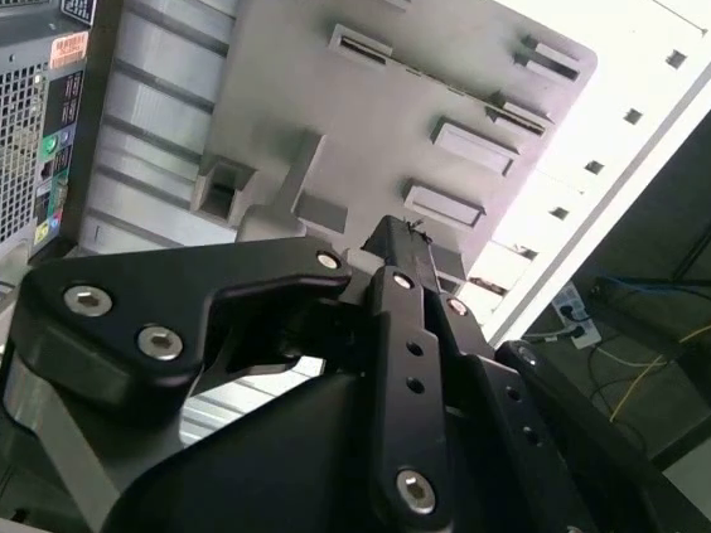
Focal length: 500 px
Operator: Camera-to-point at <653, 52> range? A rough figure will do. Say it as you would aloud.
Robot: thirty-one centimetres
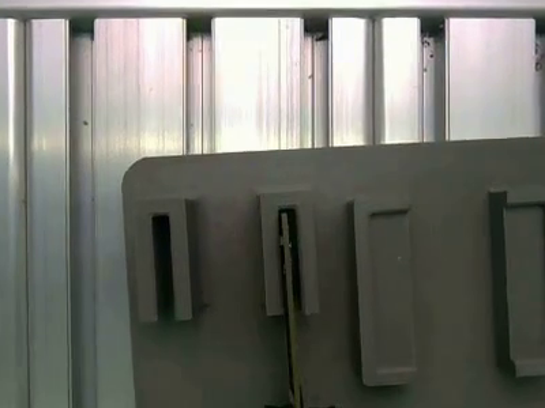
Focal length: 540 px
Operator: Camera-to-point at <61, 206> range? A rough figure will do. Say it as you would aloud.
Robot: eighteen centimetres
